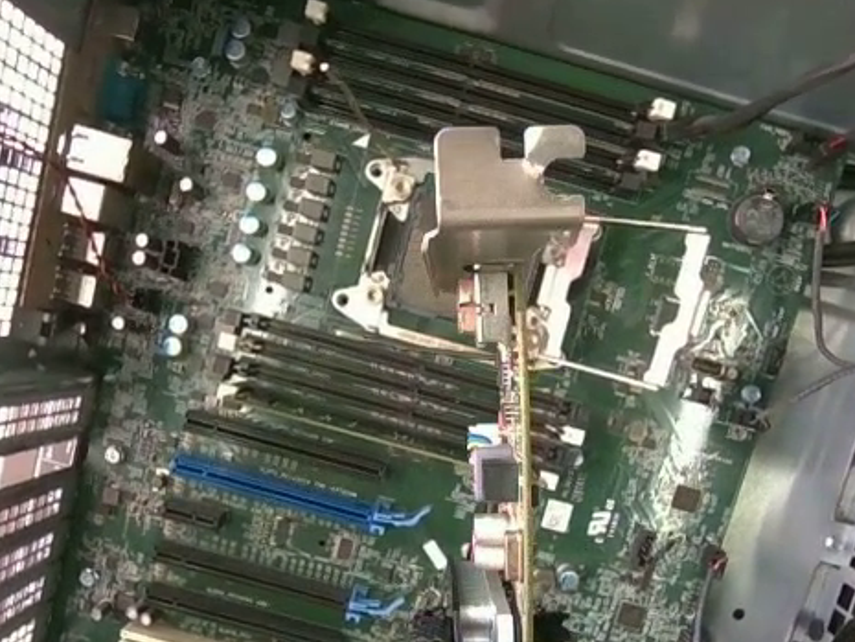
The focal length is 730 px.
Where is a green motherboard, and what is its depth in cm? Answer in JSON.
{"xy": [238, 370], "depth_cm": 30.6}
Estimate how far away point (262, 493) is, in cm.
31.7
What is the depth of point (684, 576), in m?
0.324
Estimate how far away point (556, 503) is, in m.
0.320
